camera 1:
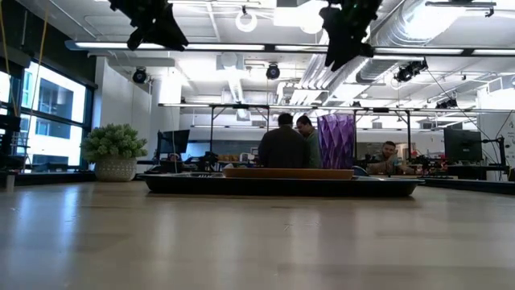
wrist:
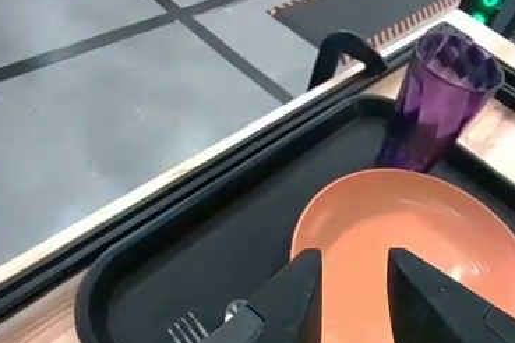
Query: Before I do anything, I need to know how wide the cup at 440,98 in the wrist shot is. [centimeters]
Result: Maybe 7.4 cm.
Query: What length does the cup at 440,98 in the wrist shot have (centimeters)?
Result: Somewhere around 14.5 cm.
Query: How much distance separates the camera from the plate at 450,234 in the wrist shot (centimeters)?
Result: Around 49.0 cm.
